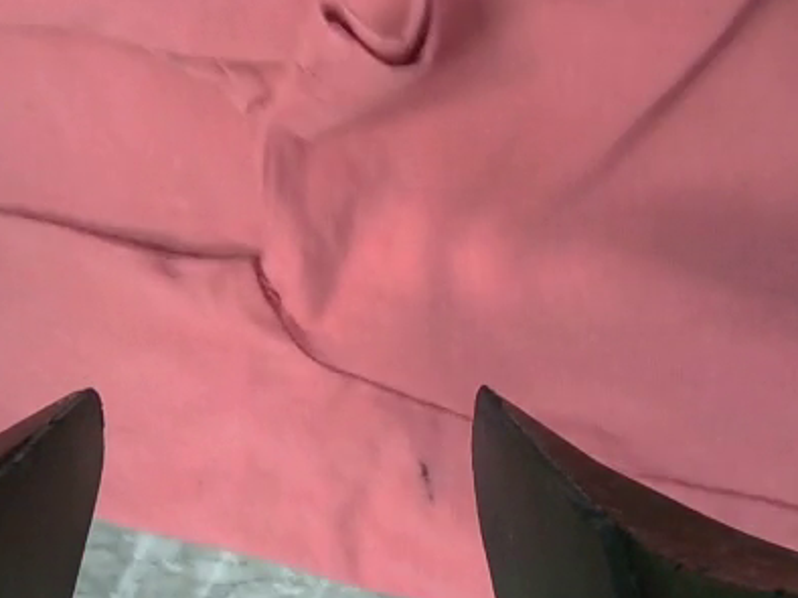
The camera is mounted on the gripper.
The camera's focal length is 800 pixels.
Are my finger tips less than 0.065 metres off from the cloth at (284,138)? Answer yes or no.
No
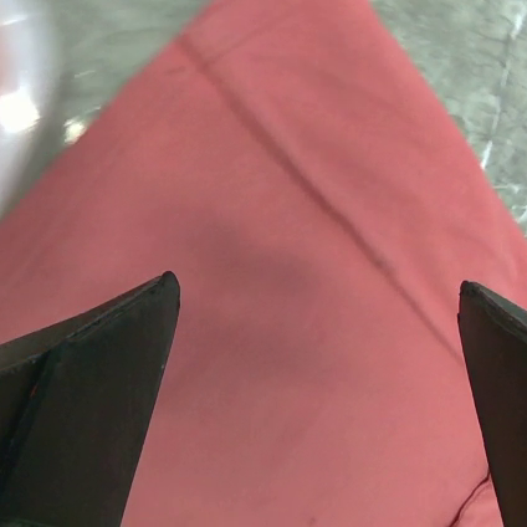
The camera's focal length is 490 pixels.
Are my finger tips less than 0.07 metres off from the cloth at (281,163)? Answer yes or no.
No
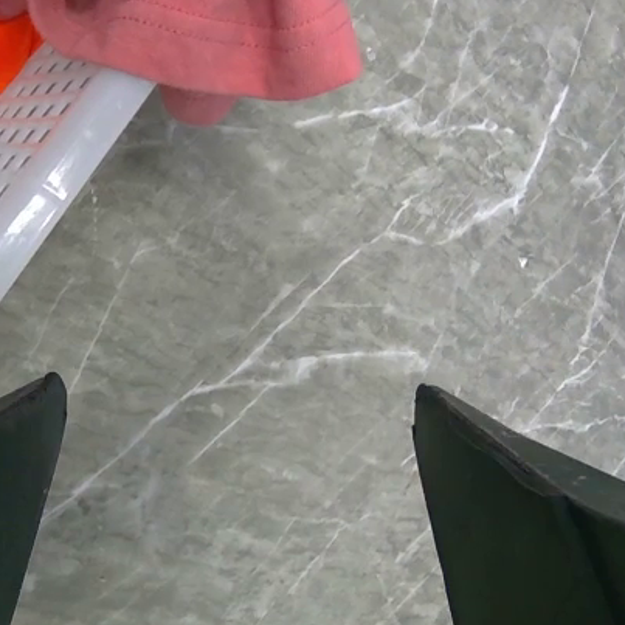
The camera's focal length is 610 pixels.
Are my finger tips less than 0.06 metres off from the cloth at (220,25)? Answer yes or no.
No
